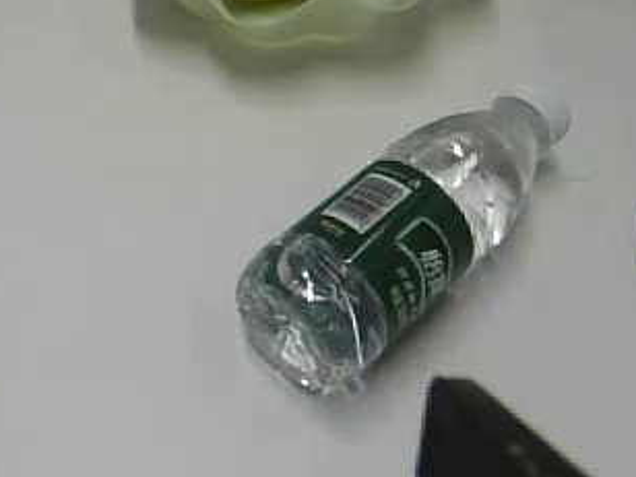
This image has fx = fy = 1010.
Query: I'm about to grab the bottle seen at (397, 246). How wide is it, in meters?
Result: 0.057 m
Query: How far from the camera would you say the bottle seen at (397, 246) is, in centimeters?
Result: 37.6 cm
